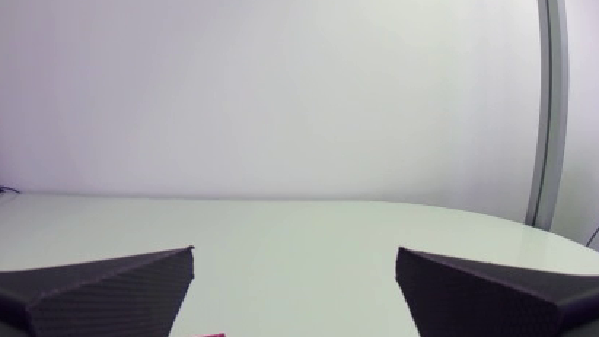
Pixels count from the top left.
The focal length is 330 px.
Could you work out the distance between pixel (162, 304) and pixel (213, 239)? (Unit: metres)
0.503

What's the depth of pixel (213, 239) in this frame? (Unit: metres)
0.567

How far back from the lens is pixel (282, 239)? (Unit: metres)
0.574

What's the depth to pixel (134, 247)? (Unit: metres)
0.521

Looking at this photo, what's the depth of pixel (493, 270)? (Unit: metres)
0.067

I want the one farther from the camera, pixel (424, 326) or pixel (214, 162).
pixel (214, 162)

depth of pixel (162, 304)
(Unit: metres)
0.085

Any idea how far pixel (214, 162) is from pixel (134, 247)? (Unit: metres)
0.317

